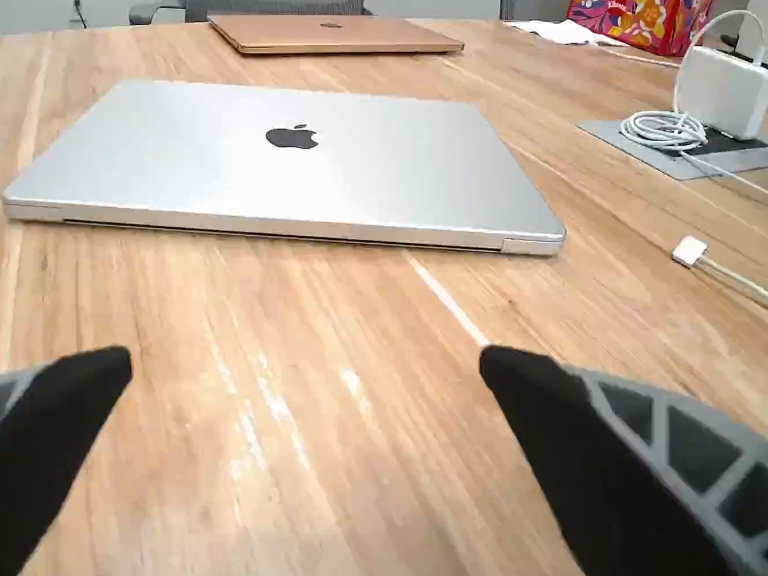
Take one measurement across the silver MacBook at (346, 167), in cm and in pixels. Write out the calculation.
Actual size ≈ 31.0 cm
Edges: (50, 147), (529, 180)
Apparent size = √((529 − 50)² + (180 − 147)²) = 480 px
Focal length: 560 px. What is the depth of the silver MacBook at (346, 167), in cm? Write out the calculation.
Distance = focal length × actual size / apparent size = 560 × 31.0 / 480 = 36.2 cm
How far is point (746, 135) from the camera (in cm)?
51.2
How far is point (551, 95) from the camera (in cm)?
60.0
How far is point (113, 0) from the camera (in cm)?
222.8
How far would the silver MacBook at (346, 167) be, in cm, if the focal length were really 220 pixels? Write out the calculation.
Distance = focal length × actual size / apparent size = 220 × 31.0 / 480 = 14.2 cm
